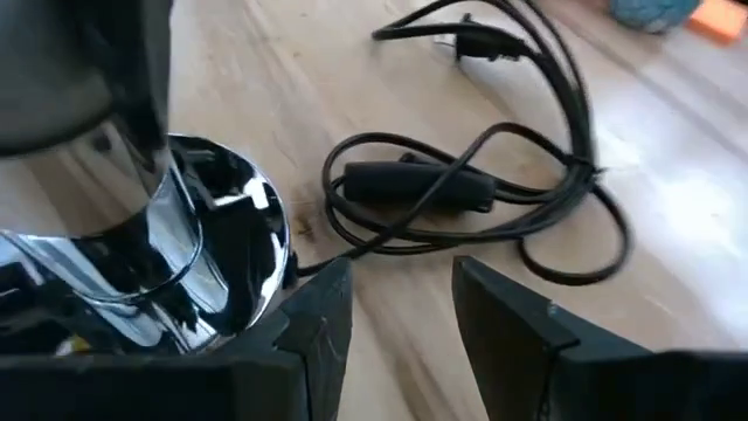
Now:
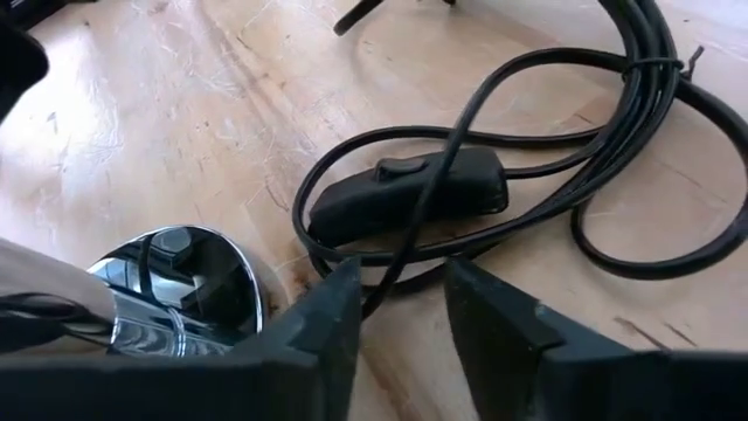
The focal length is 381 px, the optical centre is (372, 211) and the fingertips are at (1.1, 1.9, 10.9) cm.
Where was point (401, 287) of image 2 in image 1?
[389, 247]
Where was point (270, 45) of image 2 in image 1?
[284, 14]
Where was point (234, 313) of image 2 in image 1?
[257, 226]
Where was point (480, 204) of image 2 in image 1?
[462, 205]
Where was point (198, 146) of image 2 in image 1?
[199, 73]
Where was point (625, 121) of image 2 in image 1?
[565, 192]
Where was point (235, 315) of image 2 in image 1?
[258, 228]
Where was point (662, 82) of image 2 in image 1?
[587, 177]
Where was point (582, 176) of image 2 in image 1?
[532, 215]
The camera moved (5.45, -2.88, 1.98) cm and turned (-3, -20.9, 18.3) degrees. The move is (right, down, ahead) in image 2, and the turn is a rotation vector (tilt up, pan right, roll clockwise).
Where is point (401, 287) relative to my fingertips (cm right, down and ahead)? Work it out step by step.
In image 1: (389, 247)
Lens distortion: small
Without the rotation = (389, 247) rotated by (3, 20.9, -18.3) degrees = (543, 198)
Parallax in x = 543 - 401 = 142 px
Pixels from centre = 543 - 372 = 171 px
Depth = (focal length × move right - pixels from centre × move ahead) / parallax = (381 × 5.45 - 171 × 1.98) / 142 = (2076.45 - 338.58) / 142 = 1737.87 / 142 = 12.2 cm
Right of the camera = (x - centre x) × depth / focal length = (401 - 372) × 12.2 / 381 = 0.9 cm
Down from the camera = (y - centre y) × depth / focal length = (287 - 211) × 12.2 / 381 = 2.4 cm
Offset = (right, down, depth) - fingertips = (0.9, 2.4, 12.2) - (1.1, 1.9, 10.9) = (-0.2, 0.5, 1.3) cm
Would closing now pinch that exact spot? maybe
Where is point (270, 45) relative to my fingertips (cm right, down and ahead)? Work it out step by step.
In image 1: (284, 14)
Lens distortion: small
Without the rotation = (284, 14) rotated by (3, 20.9, -18.3) degrees = (362, 13)
Parallax in x = 362 - 270 = 92 px
Pixels from centre = 362 - 372 = -10 px
Depth = (focal length × move right - pixels from centre × move ahead) / parallax = (381 × 5.45 - (-10) × 1.98) / 92 = (2076.45 - (-19.8)) / 92 = 2096.25 / 92 = 22.8 cm
Right of the camera ≈ -6.2 cm
Down from the camera ≈ -10.1 cm
Offset = (right, down, depth) - fingertips = (-6.2, -10.1, 22.8) - (1.1, 1.9, 10.9) = (-7.3, -12.0, 11.9) cm
Would closing now pinch that exact spot? no
